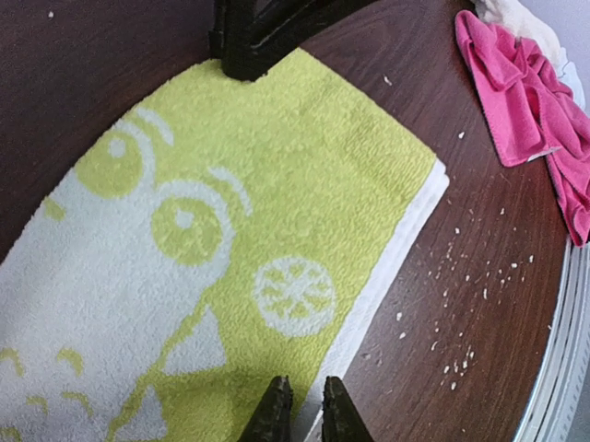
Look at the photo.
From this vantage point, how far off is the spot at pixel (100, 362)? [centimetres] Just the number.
8.0

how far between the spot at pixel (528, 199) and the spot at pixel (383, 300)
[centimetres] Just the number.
19.0

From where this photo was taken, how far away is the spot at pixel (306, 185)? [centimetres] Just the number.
12.3

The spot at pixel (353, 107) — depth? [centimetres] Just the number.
13.8

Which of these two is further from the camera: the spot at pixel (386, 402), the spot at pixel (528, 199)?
spot at pixel (528, 199)

